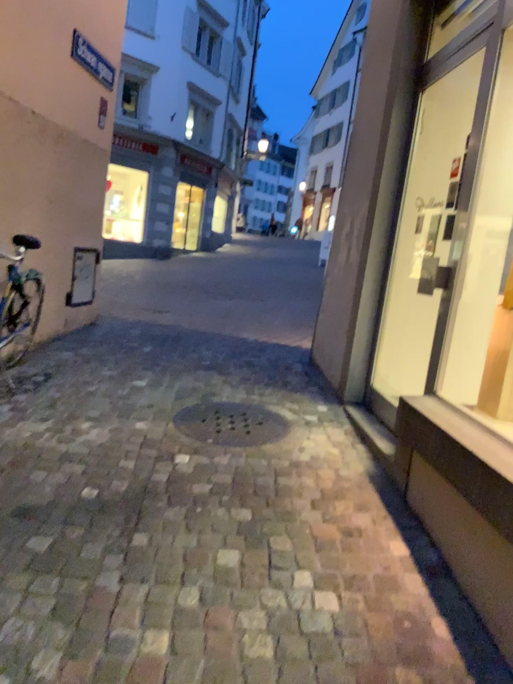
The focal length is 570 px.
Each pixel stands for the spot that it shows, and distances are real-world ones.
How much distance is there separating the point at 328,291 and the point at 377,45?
5.91 ft

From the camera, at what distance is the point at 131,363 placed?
4.48 metres

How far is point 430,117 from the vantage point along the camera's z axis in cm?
382

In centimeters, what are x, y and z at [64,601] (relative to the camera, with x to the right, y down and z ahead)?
(-62, 87, 185)

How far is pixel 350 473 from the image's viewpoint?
3.00 metres

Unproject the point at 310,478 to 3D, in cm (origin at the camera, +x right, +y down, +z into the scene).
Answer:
(27, 73, 289)

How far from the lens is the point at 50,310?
4.68 m

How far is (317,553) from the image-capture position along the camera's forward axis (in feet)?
7.33

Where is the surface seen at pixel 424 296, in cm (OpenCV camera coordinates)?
(114, -26, 386)

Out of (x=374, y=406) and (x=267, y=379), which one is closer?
(x=374, y=406)

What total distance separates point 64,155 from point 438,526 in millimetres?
3980

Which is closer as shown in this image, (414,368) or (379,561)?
(379,561)

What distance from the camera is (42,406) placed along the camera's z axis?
3.41 m

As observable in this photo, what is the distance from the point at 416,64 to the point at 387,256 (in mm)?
1260

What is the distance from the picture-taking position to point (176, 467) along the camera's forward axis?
9.45 feet

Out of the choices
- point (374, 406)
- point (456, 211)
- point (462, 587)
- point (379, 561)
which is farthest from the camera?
point (374, 406)

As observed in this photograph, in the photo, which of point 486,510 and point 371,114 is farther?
point 371,114

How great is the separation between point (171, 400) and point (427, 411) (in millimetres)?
1790

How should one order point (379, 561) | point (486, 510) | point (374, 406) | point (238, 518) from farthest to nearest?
point (374, 406) → point (238, 518) → point (379, 561) → point (486, 510)

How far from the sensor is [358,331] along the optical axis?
12.8 ft

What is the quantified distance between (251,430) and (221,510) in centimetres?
96

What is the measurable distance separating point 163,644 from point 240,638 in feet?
0.77

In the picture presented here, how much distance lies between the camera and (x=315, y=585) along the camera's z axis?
2039 mm
